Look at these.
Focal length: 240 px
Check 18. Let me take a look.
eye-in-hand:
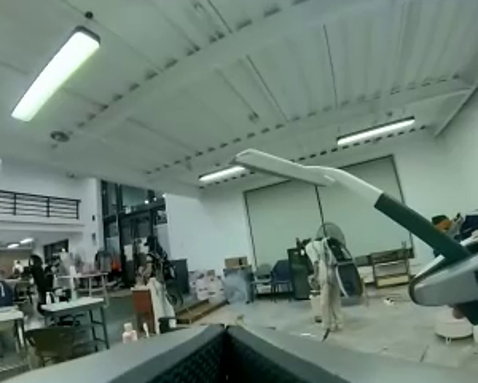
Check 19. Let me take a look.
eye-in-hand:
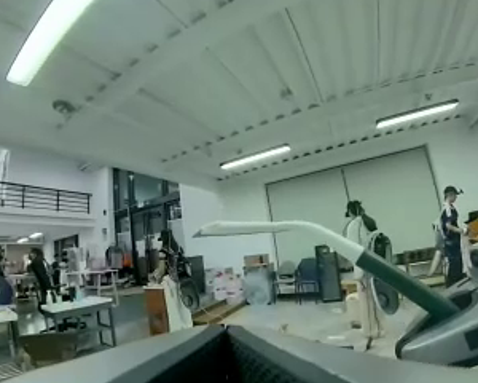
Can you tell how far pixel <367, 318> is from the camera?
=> The distance between the lens and pixel <367, 318> is 2.31 m.
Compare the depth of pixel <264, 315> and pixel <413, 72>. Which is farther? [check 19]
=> Of pixel <264, 315> and pixel <413, 72>, the more remote from the camera is pixel <264, 315>.
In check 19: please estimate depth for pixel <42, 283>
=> The camera is separated from pixel <42, 283> by 2.19 m.
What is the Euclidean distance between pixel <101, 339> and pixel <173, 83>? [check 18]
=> Going straight from pixel <101, 339> to pixel <173, 83> covers 3.41 m.
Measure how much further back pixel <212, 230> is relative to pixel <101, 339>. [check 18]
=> The additional distance from the camera to pixel <212, 230>, beyond pixel <101, 339>, is 2.68 m.
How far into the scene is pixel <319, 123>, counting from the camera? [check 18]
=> The camera is separated from pixel <319, 123> by 3.39 m.
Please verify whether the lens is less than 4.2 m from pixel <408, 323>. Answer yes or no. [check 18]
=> yes
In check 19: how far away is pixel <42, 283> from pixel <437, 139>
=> The direct distance between pixel <437, 139> and pixel <42, 283> works out to 6.73 m.
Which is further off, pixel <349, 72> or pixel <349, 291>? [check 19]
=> Of the pair pixel <349, 72> and pixel <349, 291>, the one farther out is pixel <349, 291>.
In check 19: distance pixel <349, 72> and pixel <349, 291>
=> Pixel <349, 72> and pixel <349, 291> sit about 2.87 m from each other.
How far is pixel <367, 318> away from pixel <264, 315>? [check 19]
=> The segment joining pixel <367, 318> and pixel <264, 315> has a length of 1.89 m.
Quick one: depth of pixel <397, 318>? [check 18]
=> The camera sees pixel <397, 318> at a depth of 2.52 m.
